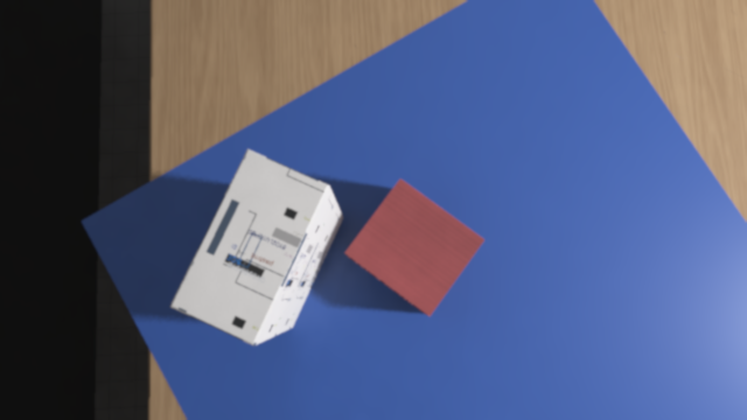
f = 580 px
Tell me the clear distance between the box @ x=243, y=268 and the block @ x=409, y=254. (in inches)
0.6 inches.
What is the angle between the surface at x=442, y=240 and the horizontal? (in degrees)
0 deg.
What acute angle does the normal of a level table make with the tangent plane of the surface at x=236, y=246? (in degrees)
90 deg.
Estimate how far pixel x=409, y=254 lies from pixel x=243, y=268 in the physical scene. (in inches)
5.1 inches.
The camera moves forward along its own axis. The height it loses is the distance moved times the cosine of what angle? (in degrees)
8 deg.
